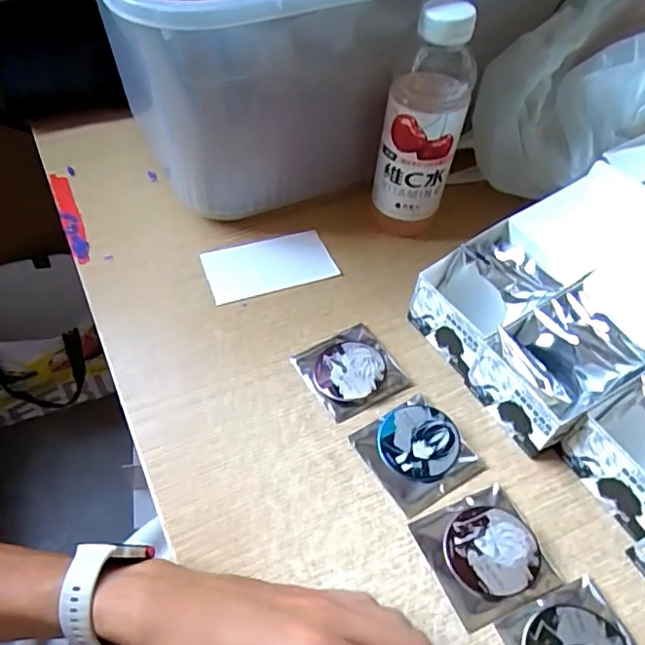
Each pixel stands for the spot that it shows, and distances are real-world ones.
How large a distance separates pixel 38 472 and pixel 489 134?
114.1cm

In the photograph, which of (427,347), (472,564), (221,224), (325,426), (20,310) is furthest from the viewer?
(20,310)

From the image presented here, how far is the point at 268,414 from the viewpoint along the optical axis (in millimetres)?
428

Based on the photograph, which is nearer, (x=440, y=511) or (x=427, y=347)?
(x=440, y=511)

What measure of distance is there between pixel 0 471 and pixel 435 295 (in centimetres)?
113.4

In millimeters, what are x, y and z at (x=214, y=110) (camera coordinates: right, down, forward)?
(-95, -186, 487)

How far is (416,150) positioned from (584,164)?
15.4 centimetres

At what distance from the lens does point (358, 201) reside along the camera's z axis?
0.578 m

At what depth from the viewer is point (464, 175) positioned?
0.590 meters

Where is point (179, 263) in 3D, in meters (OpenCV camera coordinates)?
(-0.140, -0.057, 0.535)

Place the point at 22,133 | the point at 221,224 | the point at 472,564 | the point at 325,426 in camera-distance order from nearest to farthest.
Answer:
the point at 472,564 < the point at 325,426 < the point at 221,224 < the point at 22,133

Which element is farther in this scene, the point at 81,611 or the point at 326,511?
the point at 326,511

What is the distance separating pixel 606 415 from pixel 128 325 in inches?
15.03

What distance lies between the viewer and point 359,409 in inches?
17.05

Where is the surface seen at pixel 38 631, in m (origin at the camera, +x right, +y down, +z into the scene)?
(-0.160, 0.174, 0.298)

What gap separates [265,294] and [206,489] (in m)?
0.191

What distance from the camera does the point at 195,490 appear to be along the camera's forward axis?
385 mm

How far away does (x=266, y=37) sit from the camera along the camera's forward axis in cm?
40.9

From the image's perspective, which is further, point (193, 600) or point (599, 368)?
point (599, 368)

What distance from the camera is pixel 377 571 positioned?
358mm

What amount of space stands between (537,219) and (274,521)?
0.314 meters

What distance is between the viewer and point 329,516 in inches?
14.92

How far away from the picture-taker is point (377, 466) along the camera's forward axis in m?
0.403
